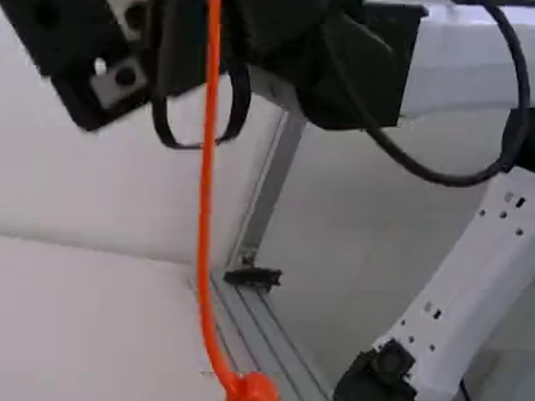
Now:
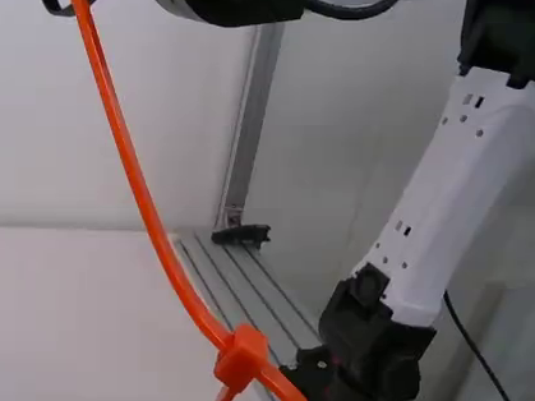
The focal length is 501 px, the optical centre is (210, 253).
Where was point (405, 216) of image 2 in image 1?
[434, 298]
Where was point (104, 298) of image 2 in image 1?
[114, 326]
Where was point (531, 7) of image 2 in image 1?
moved
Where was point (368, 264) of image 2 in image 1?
[392, 341]
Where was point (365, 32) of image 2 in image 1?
hidden
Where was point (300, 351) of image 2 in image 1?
out of view
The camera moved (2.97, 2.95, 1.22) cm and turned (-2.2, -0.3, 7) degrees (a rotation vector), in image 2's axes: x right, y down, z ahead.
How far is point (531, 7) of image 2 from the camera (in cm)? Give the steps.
Match in image 1: it moved, so can't triangulate
Estimated depth ≈ 32.2 cm
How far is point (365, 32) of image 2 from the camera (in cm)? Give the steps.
Match in image 1: hidden, so can't triangulate
Estimated depth ≈ 85.4 cm
